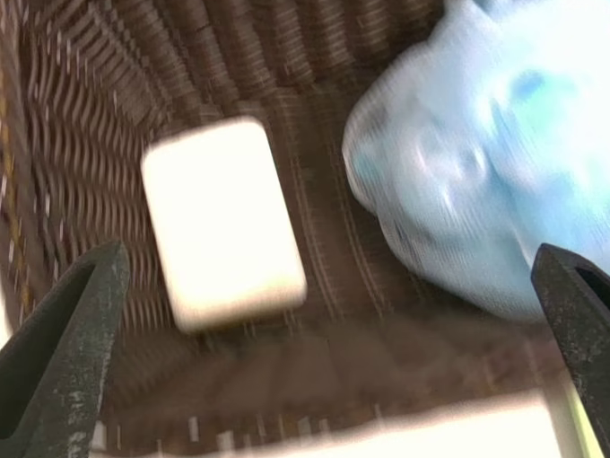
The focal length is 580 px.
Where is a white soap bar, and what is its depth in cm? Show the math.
Pixel: (221, 222)
Edges: (197, 129), (245, 319)
Size in the image = sqrt((245 - 197)^2 + (319 - 129)^2) = 196 px
Actual size: about 9.8 cm
Distance from the camera = focal length * actual size / size in the image = 580 * 9.8 / 196 = 29.0 cm
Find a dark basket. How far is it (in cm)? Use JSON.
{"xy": [145, 45], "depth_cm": 26.6}
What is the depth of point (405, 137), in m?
0.194
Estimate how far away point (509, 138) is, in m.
0.168
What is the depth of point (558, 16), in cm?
16.4
